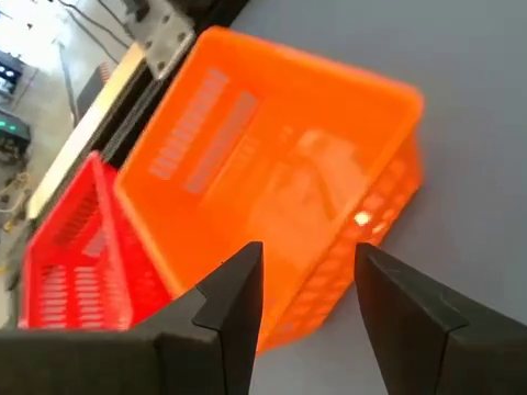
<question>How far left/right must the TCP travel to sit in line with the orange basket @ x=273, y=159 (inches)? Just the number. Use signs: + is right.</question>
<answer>-0.5</answer>
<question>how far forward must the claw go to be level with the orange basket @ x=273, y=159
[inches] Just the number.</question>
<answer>4.5</answer>
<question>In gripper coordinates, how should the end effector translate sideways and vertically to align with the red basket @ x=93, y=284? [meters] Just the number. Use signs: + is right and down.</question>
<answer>[-0.169, 0.115]</answer>
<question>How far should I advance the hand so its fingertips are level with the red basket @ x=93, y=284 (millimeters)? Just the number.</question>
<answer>162</answer>
